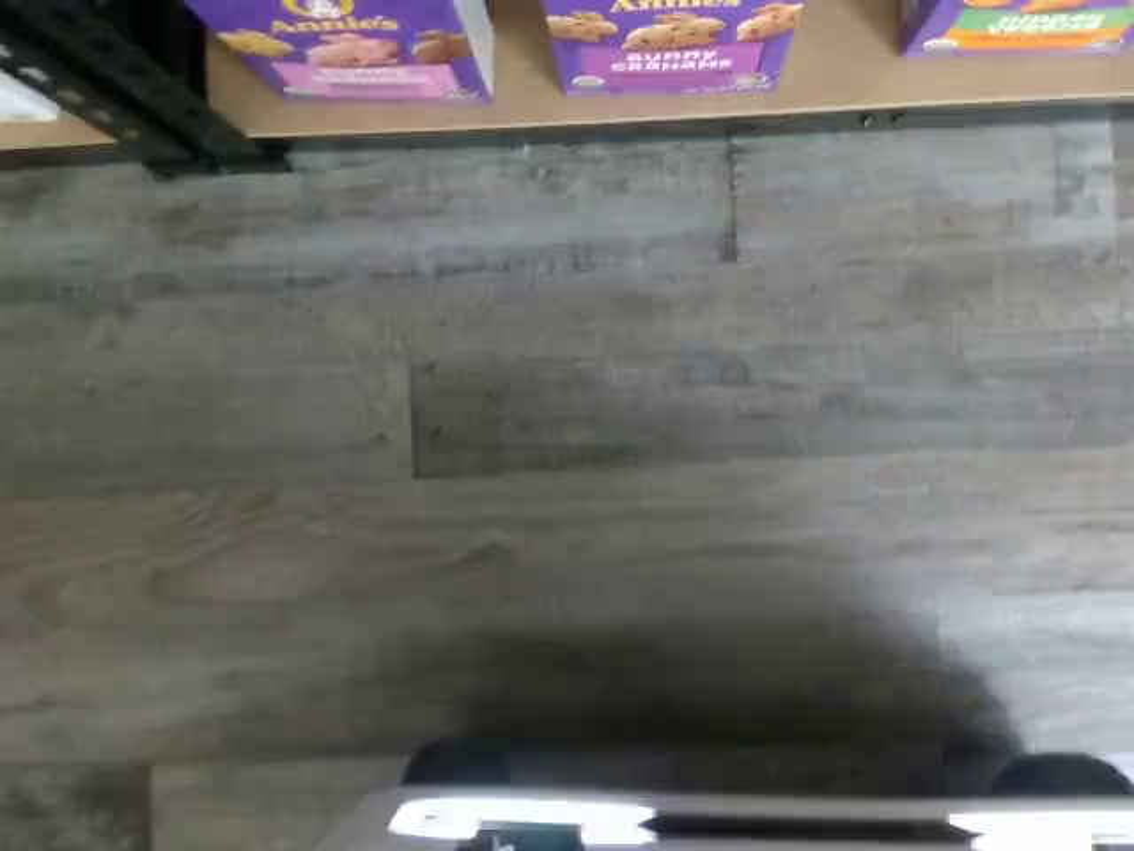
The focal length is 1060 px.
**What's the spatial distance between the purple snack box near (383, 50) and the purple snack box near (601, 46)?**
12.3 centimeters.

